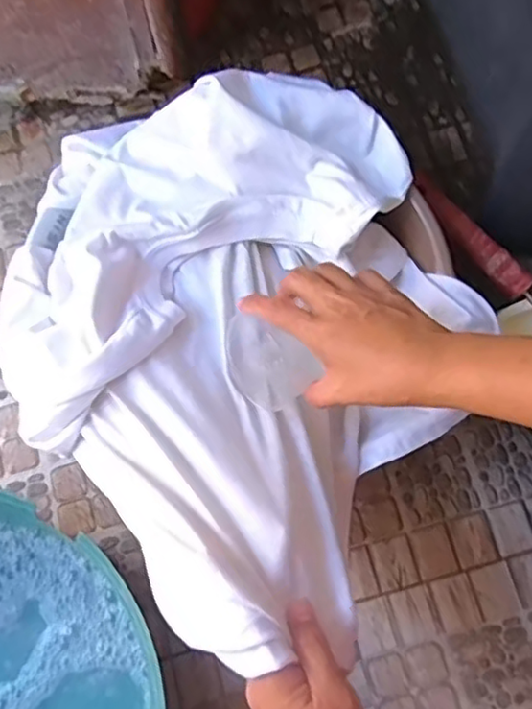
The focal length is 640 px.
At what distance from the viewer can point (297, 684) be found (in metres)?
0.339

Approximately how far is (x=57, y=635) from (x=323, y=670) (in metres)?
0.324

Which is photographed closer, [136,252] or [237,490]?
[237,490]

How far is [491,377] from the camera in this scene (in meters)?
0.349

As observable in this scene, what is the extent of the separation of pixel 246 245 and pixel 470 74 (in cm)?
28.0

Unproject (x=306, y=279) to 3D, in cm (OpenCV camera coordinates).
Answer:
(2.7, -5.1, 43.5)

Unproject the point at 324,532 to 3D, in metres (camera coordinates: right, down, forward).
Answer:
(0.038, 0.117, 0.419)

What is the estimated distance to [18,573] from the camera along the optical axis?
1.933 feet

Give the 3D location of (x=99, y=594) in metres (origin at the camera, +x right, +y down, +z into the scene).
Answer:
(-0.154, 0.221, 0.588)

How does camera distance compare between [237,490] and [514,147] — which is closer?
[237,490]

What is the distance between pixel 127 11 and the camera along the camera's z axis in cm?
57.0

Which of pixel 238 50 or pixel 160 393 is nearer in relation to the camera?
pixel 160 393

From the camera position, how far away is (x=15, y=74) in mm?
654

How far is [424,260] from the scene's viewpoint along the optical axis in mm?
553

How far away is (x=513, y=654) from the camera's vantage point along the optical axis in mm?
573

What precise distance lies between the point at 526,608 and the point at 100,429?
0.417 meters

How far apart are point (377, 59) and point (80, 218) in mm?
422

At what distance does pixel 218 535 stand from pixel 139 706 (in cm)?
28.2

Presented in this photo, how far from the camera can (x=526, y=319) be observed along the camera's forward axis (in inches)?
23.42

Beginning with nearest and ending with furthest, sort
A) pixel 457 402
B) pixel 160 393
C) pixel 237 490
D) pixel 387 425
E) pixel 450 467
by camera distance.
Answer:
1. pixel 457 402
2. pixel 237 490
3. pixel 160 393
4. pixel 387 425
5. pixel 450 467

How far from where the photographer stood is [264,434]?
45.0 centimetres

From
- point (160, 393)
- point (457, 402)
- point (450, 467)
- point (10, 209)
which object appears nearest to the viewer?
point (457, 402)

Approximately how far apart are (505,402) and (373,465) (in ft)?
0.525
